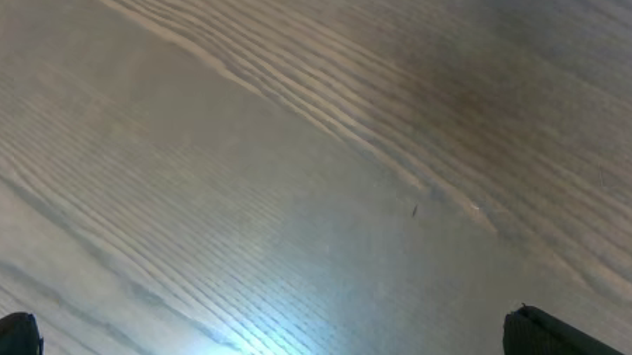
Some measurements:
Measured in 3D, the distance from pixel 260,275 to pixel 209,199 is 8 cm.
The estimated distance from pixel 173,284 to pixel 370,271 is 16 cm.
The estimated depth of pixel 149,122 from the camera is 40 cm.
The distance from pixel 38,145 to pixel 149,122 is 11 cm.
